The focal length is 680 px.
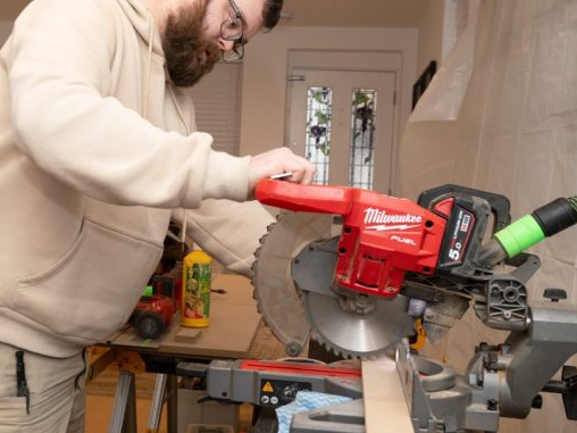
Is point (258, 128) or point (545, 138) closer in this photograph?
point (545, 138)

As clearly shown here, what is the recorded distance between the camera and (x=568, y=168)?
4.77ft

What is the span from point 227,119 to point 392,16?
1682mm

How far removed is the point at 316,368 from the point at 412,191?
1533 mm

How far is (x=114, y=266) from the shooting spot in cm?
126

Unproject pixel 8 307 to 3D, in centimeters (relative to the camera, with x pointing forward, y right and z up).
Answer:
(116, -49, -16)

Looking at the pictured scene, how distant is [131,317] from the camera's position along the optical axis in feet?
6.70

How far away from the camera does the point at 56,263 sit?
118 centimetres

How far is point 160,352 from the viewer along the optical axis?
6.44 ft

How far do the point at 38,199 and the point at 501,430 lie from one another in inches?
50.2

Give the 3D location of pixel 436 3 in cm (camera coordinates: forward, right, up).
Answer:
(471, 101, 145)

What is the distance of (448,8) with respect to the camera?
4.22 metres

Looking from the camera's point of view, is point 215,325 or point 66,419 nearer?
point 66,419

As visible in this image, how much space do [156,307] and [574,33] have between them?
1317 millimetres

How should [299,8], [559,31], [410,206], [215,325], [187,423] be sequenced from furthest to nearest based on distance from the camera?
[299,8]
[187,423]
[215,325]
[559,31]
[410,206]

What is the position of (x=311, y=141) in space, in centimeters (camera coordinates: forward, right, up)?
(612, 21, 67)

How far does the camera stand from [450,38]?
165 inches

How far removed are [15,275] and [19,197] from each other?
14 centimetres

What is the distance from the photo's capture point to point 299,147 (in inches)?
241

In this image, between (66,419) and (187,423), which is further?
(187,423)

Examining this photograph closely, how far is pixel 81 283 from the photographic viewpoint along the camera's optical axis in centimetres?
123

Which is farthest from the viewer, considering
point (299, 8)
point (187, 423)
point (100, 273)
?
point (299, 8)

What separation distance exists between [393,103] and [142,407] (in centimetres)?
362
